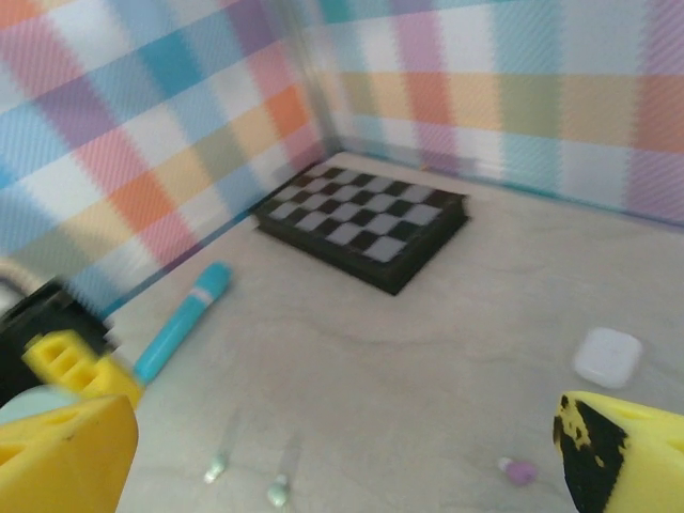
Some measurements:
Q1. what depth is the purple earbud at x=522, y=471 at
(A) 60.9 centimetres
(B) 10.8 centimetres
(C) 19.2 centimetres
(D) 34.2 centimetres
A1. D

Q2. Let me know how far beyond point x=475, y=124 point x=298, y=106 sits along the viewing direction.
(A) 95.4 centimetres
(B) 39.5 centimetres
(C) 61.4 centimetres
(D) 25.5 centimetres
A2. D

Q3. Estimate how far the purple earbud at x=522, y=471 lies from point x=298, y=106 in the physical scene.
(A) 79.3 centimetres
(B) 48.0 centimetres
A3. A

